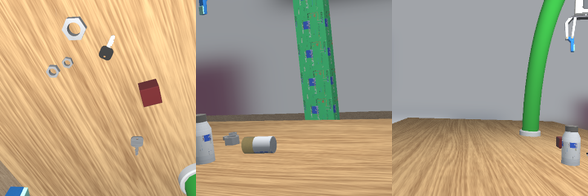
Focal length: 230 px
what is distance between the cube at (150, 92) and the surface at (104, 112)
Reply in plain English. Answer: Somewhere around 0.103 m.
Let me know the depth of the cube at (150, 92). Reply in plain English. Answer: 0.376 m.
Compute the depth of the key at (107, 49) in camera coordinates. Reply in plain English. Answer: It's about 0.378 m away.
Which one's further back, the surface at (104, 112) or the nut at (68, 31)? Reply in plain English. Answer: The surface at (104, 112), it's more distant.
